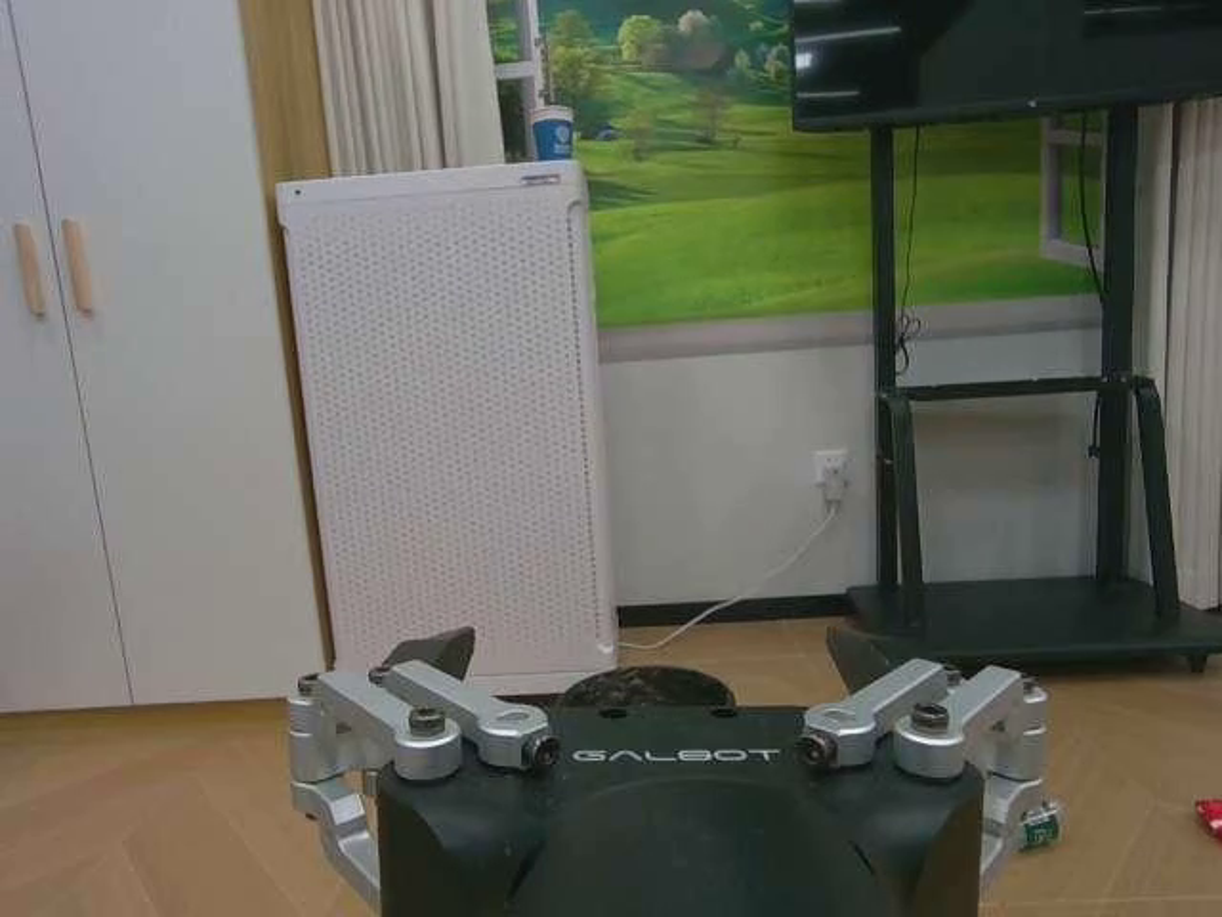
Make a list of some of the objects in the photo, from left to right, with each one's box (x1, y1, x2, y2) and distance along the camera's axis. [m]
1. white wardrobe: [0, 0, 321, 711], 1.436 m
2. white perforated cabinet: [279, 162, 615, 692], 1.371 m
3. beige curtain: [313, 0, 504, 176], 1.627 m
4. blue paper cup: [531, 105, 573, 160], 1.387 m
5. black television: [792, 0, 1222, 130], 1.508 m
6. white power plug: [813, 449, 850, 506], 1.855 m
7. black TV stand: [848, 105, 1222, 671], 1.608 m

